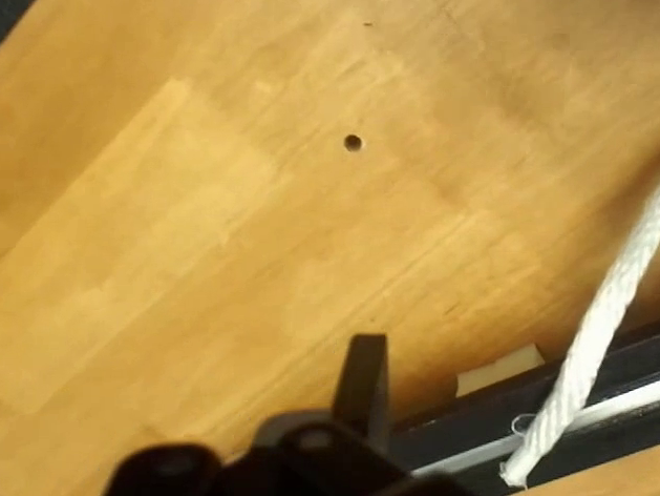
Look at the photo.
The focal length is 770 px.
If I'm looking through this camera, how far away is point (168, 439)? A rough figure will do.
21 in.
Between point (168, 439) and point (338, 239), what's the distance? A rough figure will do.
8 in.
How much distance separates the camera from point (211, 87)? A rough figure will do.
16 in.
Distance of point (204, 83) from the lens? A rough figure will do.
16 in.
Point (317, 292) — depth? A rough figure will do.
18 in.
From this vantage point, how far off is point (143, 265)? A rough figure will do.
18 in.
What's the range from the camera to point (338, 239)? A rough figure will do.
17 in.
